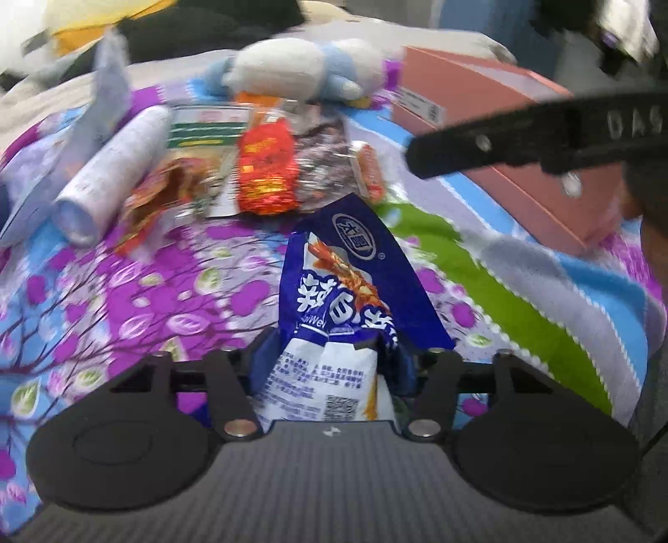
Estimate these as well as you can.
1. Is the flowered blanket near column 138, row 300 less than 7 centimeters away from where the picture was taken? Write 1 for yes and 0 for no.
0
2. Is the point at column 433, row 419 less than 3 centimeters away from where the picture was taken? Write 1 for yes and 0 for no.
0
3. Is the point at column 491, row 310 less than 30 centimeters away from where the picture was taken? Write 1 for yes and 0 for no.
1
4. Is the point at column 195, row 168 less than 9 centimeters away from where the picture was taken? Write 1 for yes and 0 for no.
0
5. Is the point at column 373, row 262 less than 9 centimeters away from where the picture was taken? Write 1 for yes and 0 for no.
0
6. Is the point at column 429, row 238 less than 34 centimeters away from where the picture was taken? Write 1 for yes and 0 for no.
1
